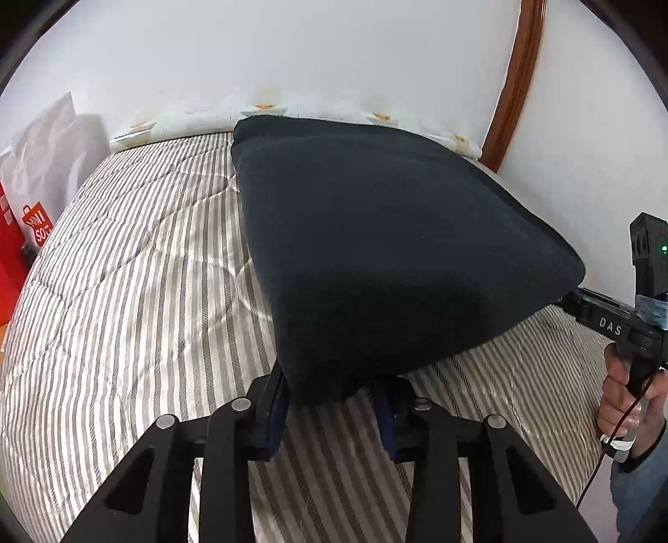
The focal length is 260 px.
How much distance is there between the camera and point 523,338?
6.98 inches

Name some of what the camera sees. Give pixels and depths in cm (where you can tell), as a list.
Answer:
- dark garment [397,251]
- striped bed [125,313]: 13.3 cm

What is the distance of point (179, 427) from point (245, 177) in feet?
0.528

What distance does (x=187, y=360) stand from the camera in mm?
125

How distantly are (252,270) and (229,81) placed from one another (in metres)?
0.421

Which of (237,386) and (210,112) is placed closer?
(237,386)

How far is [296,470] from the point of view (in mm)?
99

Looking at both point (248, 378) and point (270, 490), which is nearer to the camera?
point (270, 490)

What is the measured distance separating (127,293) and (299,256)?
0.138 metres

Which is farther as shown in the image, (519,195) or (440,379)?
(519,195)

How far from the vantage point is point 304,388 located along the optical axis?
0.094 m

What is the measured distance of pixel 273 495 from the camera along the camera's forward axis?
0.291 ft

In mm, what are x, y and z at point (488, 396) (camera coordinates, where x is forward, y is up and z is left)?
(139, -72, -107)

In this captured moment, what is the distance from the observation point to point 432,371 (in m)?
0.146

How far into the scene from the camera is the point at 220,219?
0.208 meters

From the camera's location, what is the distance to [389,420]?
76 millimetres

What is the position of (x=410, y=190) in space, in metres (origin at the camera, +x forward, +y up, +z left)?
(0.161, 0.068, -0.055)

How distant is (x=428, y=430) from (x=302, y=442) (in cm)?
7.0
